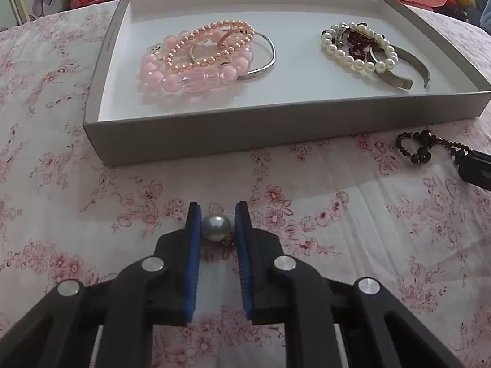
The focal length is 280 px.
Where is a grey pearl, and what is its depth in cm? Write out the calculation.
Position in the image: (215, 226)
Edges: (216, 214), (216, 242)
Apparent size = 242 - 214 = 28 px
True size ≈ 1.2 cm
Distance = focal length × true size / apparent size = 280 × 1.2 / 28 = 12.0 cm
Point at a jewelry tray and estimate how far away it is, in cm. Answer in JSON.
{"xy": [210, 125], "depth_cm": 13.0}
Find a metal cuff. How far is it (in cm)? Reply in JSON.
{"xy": [399, 82], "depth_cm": 18.6}
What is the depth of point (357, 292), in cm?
6.3
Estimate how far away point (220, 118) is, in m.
0.127
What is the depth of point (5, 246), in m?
0.111
